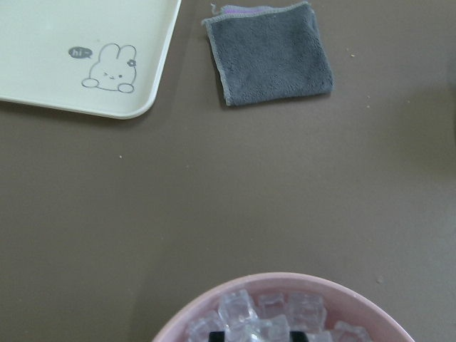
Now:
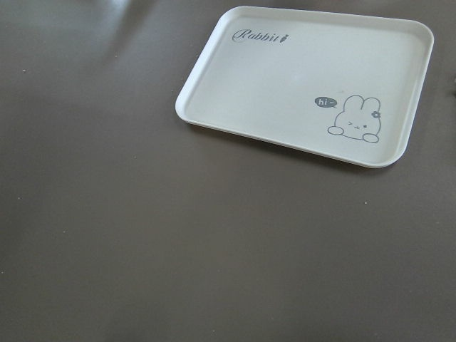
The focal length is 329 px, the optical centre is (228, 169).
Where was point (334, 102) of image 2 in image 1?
[89, 52]
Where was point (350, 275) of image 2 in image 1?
[104, 233]
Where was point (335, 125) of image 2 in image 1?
[90, 77]
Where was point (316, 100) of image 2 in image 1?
[70, 50]
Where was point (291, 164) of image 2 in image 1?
[42, 125]
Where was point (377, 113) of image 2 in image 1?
[133, 61]
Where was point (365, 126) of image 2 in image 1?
[120, 76]
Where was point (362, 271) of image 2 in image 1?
[115, 227]
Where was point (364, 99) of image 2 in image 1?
[120, 47]
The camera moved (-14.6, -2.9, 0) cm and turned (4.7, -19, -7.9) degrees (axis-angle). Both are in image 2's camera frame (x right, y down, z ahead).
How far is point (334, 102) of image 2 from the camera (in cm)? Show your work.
In image 1: (89, 52)
Lens distortion: small
Without the rotation = (89, 52) rotated by (-4.7, 19, 7.9) degrees = (221, 80)
Shift in x = 221 - 334 = -113 px
Pixels from centre = 221 - 228 = -7 px
Depth = (focal length * move right - pixels from centre * move ahead) / shift = (329 * (-14.6) - (-7) * 0) / (-113) = (-4803.4 - 0) / (-113) = -4803.4 / (-113) = 42.5 cm
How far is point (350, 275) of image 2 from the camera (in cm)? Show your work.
In image 1: (104, 233)
Lens distortion: small
Without the rotation = (104, 233) rotated by (-4.7, 19, 7.9) degrees = (208, 247)
Shift in x = 208 - 350 = -142 px
Pixels from centre = 208 - 228 = -20 px
Depth = (focal length * move right - pixels from centre * move ahead) / shift = (329 * (-14.6) - (-20) * 0) / (-142) = (-4803.4 - 0) / (-142) = -4803.4 / (-142) = 33.8 cm
